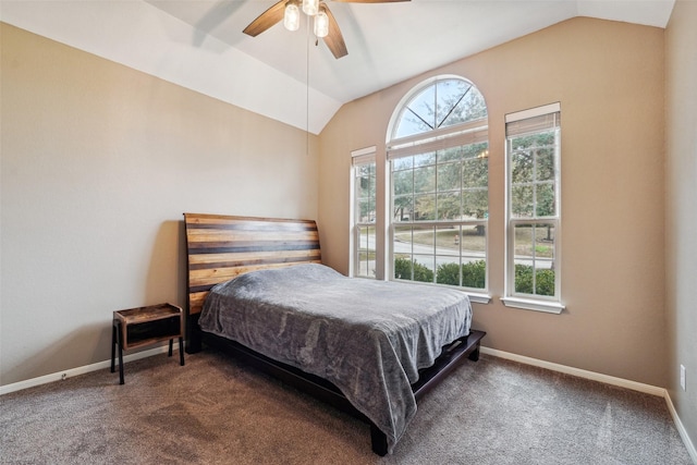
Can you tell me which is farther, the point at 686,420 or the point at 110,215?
the point at 110,215

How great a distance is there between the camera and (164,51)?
9.39 feet

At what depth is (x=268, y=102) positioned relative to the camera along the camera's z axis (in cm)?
382

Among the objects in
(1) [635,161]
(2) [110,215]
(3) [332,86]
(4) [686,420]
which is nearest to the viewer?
(4) [686,420]

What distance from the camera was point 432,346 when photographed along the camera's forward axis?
7.00ft

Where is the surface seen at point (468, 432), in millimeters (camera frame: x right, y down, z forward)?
(735, 1224, 1830)

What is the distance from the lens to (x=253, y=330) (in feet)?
8.16

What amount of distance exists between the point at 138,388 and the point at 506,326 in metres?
3.22

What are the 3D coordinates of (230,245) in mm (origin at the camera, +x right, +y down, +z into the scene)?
(-1325, 147, 3359)

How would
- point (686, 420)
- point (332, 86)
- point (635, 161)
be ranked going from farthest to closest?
point (332, 86) > point (635, 161) > point (686, 420)

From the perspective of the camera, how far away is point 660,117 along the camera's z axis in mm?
2219

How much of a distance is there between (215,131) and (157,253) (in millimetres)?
1492

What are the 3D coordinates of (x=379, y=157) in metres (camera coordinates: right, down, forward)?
(0.40, -0.97, 3.88)

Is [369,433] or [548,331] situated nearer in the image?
[369,433]

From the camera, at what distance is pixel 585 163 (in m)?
2.50

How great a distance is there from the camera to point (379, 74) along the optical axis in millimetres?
3504

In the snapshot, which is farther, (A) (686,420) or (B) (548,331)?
(B) (548,331)

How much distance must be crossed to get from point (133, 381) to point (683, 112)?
14.1 feet

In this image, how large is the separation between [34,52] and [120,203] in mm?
1263

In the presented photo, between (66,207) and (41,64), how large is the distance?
1.14 metres

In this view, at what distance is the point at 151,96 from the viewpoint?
2977 mm

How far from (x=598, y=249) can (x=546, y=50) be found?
182cm

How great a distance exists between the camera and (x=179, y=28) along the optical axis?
274cm
